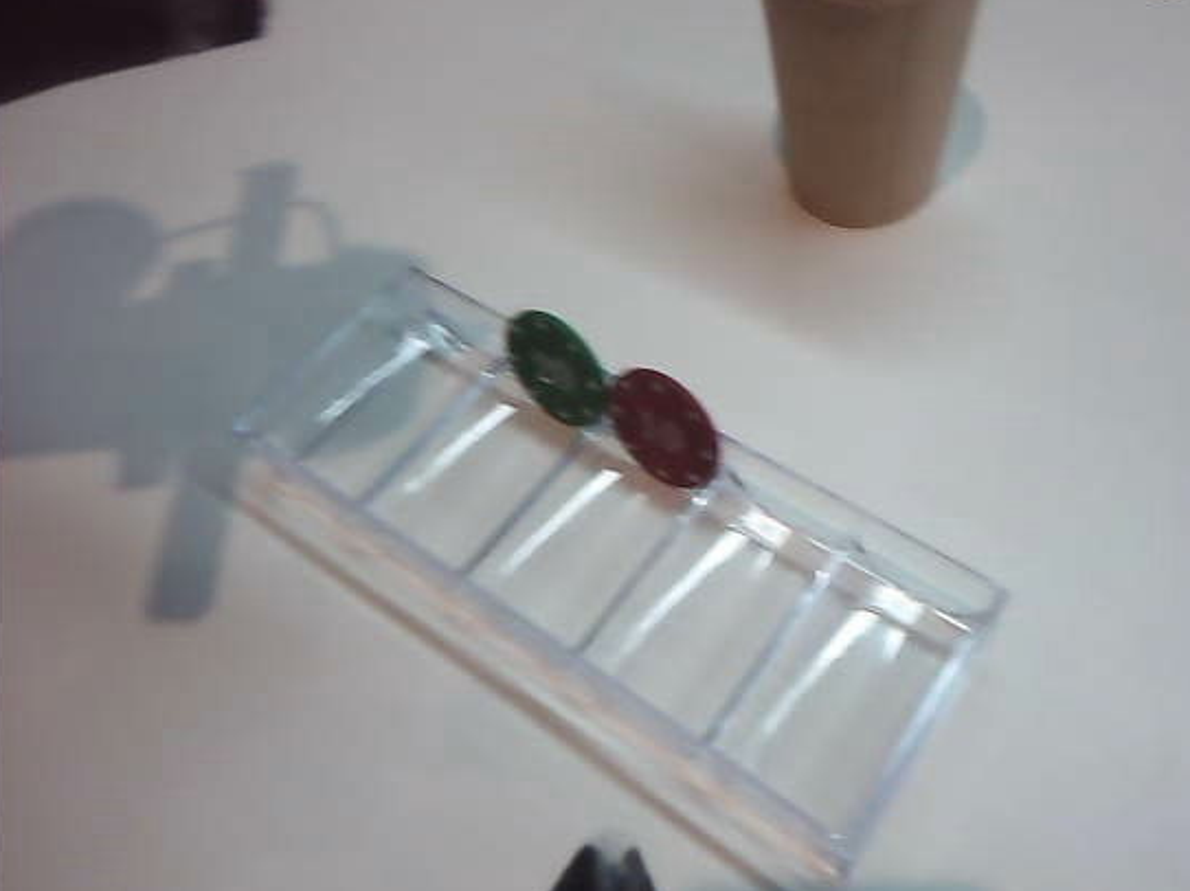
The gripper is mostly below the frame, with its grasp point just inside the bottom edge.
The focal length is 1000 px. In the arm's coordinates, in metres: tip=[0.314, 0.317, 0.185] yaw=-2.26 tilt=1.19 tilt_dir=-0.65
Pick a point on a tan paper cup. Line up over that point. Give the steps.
Tan paper cup: pixel (870, 71)
Where the gripper would land: below the picture
Gap right in the picture ≈ 0.045 m
Gap up in the picture ≈ 0.228 m
Picture right, in the arm's axes = (cos(yaw), sin(yaw)) = (cos(-2.26), sin(-2.26)) = (-0.636, -0.772)
Picture up, in the arm's axes = (-sin(yaw), cos(yaw)) = (0.772, -0.636)
Move = gap right × picture right + gap up × picture up = 0.045 × (-0.636, -0.772) + 0.228 × (0.772, -0.636) = (0.147, -0.180) m
New position = tip + move = (0.314, 0.317) + (0.147, -0.180) = (0.461, 0.137) m
Distance to move = √(0.147² + (-0.180)²) = 0.232 m
Lined up before the move (within 0.02 m)? 0.232 ≥ 0.02, so no
